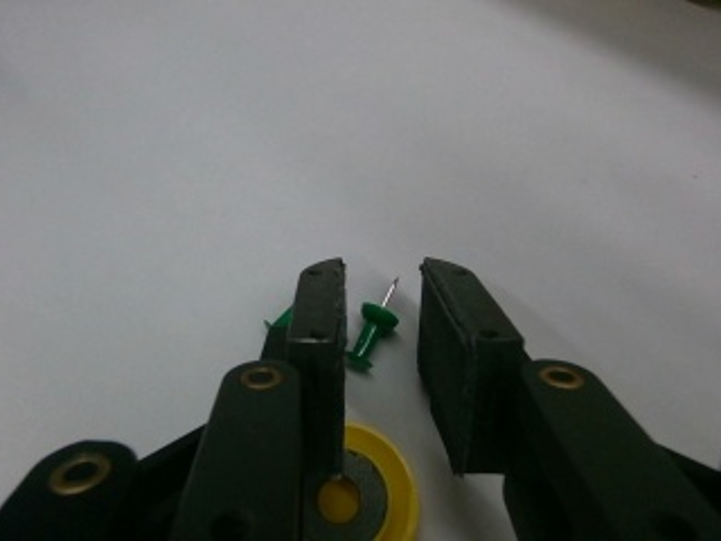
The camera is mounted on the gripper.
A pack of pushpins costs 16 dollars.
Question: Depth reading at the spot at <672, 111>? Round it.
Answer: approx. 0.15 m

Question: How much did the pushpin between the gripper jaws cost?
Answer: Can't tell from the photo

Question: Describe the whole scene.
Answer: Two dark gripper jaws reach in from the bottom of the view over a plain, pale surface. A green pushpin lies between them, and a bit of another green object peeks out behind the left jaw. A round yellow and grey object is partly hidden near the bottom.

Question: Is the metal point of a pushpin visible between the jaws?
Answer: Yes, it is

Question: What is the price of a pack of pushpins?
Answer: 16 dollars

